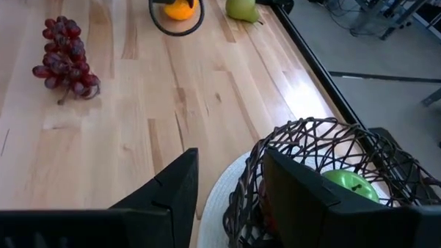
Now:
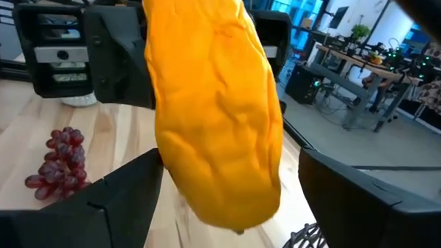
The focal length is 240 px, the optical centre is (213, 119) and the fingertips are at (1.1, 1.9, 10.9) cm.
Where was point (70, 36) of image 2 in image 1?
out of view
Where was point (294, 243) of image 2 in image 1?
[275, 134]
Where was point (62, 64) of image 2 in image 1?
out of view
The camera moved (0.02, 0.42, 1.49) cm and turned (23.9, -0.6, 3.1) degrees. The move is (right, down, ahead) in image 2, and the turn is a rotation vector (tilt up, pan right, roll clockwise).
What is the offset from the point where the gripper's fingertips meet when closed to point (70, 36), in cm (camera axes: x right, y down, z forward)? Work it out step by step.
In image 1: out of view, so can't triangulate
Estimated depth ≈ 15.4 cm
Right of the camera = (x − centre x) × depth / focal length = (70 − 213) × 15.4 / 240 = -9.2 cm
Down from the camera = (y − centre y) × depth / focal length = (36 − 119) × 15.4 / 240 = -5.3 cm
From the fingertips = (right, down, depth) − fingertips = (-9.2, -5.3, 15.4) − (1.1, 1.9, 10.9) = (-10.3, -7.2, 4.5) cm
Between the fingers? no
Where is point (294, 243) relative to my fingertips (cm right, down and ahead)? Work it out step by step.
In image 1: (275, 134)
Lens distortion: small
Corrected for the turn = (275, 134) rotated by (-23.9, 0.6, -3.1) degrees = (289, 240)
Disparity in x = 289 − 294 = -5 px, too small to triangulate
Estimated depth ≈ 21.8 cm
Right of the camera = (x − centre x) × depth / focal length = (294 − 213) × 21.8 / 240 = 7.4 cm
Down from the camera = (y − centre y) × depth / focal length = (243 − 119) × 21.8 / 240 = 11.3 cm
From the fingertips = (right, down, depth) − fingertips = (7.4, 11.3, 21.8) − (1.1, 1.9, 10.9) = (6.3, 9.4, 10.9) cm
Between the fingers? no
